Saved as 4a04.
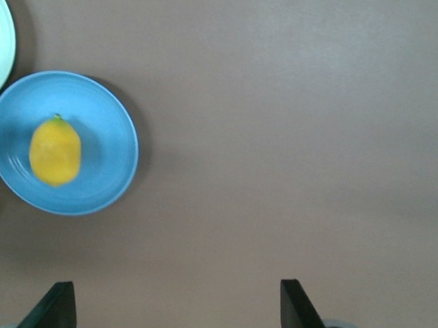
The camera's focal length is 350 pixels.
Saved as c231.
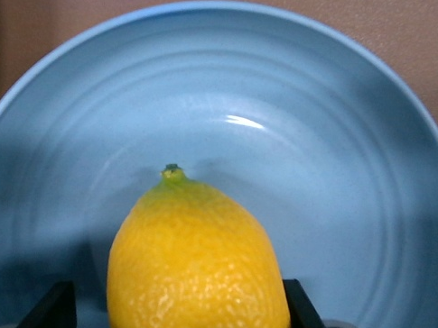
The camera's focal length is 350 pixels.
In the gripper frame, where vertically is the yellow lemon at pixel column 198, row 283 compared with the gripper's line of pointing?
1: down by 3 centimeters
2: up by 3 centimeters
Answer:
2: up by 3 centimeters
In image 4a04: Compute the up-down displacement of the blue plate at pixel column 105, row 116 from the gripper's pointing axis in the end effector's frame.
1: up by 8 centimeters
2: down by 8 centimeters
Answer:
1: up by 8 centimeters
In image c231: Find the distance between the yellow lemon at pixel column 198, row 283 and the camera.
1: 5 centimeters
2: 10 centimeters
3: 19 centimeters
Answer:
2: 10 centimeters
